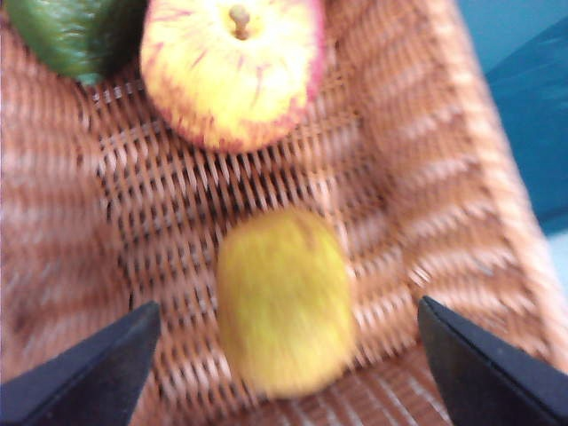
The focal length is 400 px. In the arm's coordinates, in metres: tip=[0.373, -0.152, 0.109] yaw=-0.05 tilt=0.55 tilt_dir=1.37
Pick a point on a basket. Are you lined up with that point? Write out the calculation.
Basket: pixel (119, 212)
Spot straight below the gripper: (288, 307)
Gap right in the picture ≈ -0.076 m
Gap up in the picture ≈ 0.042 m
Picture right, in the arm's axes = (cos(yaw), sin(yaw)) = (cos(-0.05), sin(-0.05)) = (0.999, -0.050)
Picture up, in the arm's axes = (-sin(yaw), cos(yaw)) = (0.050, 0.999)
Move = gap right × picture right + gap up × picture up = -0.076 × (0.999, -0.050) + 0.042 × (0.050, 0.999) = (-0.074, 0.046) m
New position = tip + move = (0.373, -0.152) + (-0.074, 0.046) = (0.299, -0.106) m
Length of the move = √((-0.074)² + 0.046²) = 0.087 m
Lined up (within 0.02 m)? 0.087 ≥ 0.02, so no
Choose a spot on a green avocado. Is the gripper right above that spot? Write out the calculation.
Green avocado: pixel (83, 39)
Spot straight below the gripper: (288, 307)
Gap right in the picture ≈ -0.080 m
Gap up in the picture ≈ 0.103 m
Picture right, in the arm's axes = (cos(yaw), sin(yaw)) = (cos(-0.05), sin(-0.05)) = (0.999, -0.050)
Picture up, in the arm's axes = (-sin(yaw), cos(yaw)) = (0.050, 0.999)
Move = gap right × picture right + gap up × picture up = -0.080 × (0.999, -0.050) + 0.103 × (0.050, 0.999) = (-0.075, 0.107) m
New position = tip + move = (0.373, -0.152) + (-0.075, 0.107) = (0.298, -0.045) m
Length of the move = √((-0.075)² + 0.107²) = 0.131 m
Lined up (within 0.02 m)? 0.131 ≥ 0.02, so no
